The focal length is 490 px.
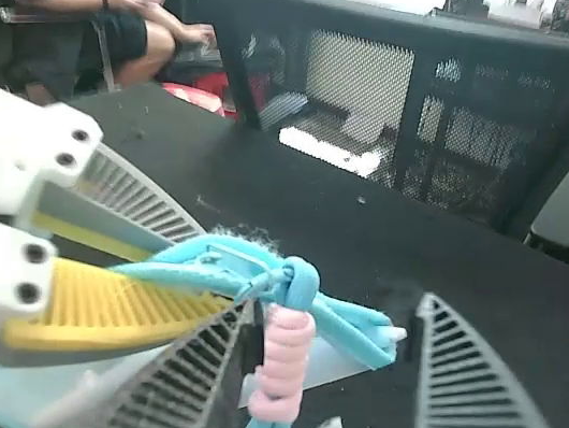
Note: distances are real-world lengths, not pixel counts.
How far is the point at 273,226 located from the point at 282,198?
5.1 cm

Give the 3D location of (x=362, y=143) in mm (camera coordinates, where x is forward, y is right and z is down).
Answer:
(606, 97, -88)

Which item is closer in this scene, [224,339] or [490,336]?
[224,339]

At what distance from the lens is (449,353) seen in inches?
3.92

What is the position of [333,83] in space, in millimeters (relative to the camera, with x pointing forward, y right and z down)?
(580, 58, -155)

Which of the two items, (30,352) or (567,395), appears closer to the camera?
(30,352)

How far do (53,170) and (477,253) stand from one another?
0.41 meters

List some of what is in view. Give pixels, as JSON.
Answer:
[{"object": "pink coiled toggle", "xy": [281, 361]}]

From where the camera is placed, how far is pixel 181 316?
14.7 cm

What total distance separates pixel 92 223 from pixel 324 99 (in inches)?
18.85

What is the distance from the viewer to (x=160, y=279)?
14.7 centimetres

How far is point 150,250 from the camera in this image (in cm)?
17.0

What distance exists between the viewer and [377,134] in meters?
0.59

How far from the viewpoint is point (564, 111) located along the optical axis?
18.16 inches

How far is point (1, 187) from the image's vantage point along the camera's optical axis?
0.12 m

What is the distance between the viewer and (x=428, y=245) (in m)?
0.47

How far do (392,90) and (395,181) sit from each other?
11.5cm

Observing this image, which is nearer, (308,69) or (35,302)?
(35,302)
